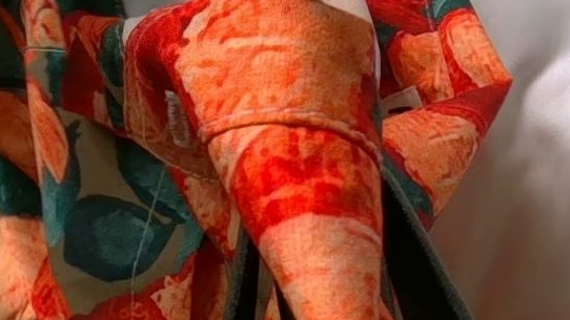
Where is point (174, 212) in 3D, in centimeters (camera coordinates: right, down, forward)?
(-3.2, 1.5, 19.5)

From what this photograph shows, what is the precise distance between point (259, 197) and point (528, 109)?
8.20 inches

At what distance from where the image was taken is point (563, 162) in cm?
25.3

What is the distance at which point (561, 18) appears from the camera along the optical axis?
26.0cm

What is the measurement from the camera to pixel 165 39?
3.64 inches

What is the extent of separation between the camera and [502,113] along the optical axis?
10.50 inches

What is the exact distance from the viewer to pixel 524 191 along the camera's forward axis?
25.7 cm

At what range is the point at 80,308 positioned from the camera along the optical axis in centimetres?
19.3

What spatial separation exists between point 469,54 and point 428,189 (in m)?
0.054

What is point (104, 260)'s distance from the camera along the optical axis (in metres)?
0.194

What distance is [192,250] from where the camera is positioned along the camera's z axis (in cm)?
19.0

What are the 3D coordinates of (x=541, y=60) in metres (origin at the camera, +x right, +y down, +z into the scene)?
(0.097, -0.038, 0.261)

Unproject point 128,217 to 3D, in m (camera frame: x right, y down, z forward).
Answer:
(-0.046, 0.017, 0.196)

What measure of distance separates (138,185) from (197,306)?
4.0 cm

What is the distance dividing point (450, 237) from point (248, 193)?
0.200 metres

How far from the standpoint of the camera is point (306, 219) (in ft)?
0.248
